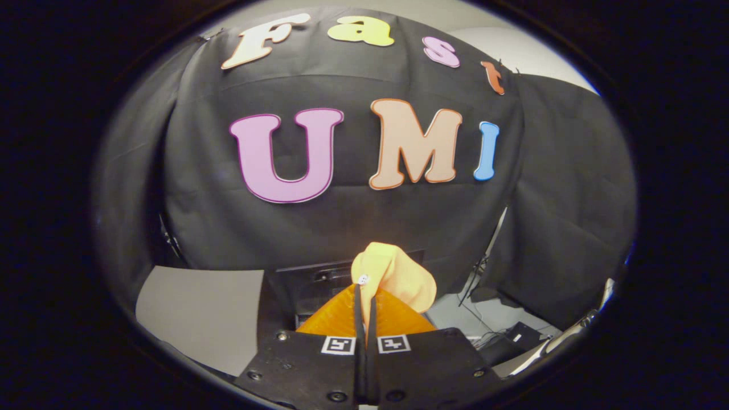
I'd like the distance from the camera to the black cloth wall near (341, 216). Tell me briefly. Close to 61.6 centimetres.
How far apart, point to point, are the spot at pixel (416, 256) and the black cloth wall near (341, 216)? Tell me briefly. Just about 28.7 centimetres.
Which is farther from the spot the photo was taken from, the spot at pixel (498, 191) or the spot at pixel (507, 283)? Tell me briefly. The spot at pixel (507, 283) is the more distant one.
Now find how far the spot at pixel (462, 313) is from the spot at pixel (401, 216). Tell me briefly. About 133.6 centimetres, straight-line.
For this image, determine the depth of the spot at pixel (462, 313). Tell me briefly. It's 125.0 centimetres away.
